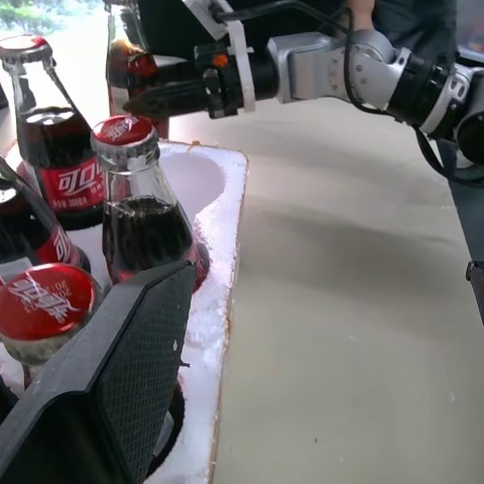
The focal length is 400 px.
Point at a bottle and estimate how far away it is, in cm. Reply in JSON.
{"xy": [52, 131], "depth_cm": 22.7}
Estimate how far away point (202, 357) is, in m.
0.188
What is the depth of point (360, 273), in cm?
35.4
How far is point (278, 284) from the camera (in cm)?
33.3
